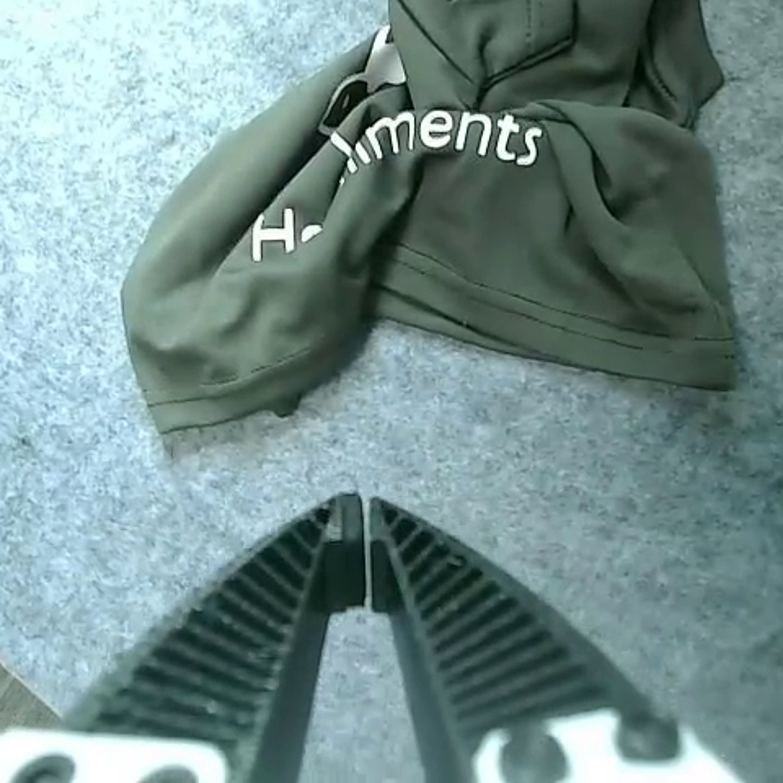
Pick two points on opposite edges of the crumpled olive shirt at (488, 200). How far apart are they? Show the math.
Actual span ~ 21.9 cm
Edge pixels: (151, 227), (715, 182)
Span in the image = sqrt((715 - 151)**2 + (227 - 182)**2) = 566 px
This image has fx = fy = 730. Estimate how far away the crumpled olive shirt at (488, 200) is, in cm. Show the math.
Depth = focal length * actual span / span in the image = 730 * 21.9 / 566 = 28.2 cm
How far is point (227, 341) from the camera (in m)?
0.278
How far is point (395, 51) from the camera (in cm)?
27.2
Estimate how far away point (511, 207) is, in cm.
26.7
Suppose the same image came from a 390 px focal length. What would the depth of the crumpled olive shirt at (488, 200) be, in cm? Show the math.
Depth = focal length * actual span / span in the image = 390 * 21.9 / 566 = 15.1 cm
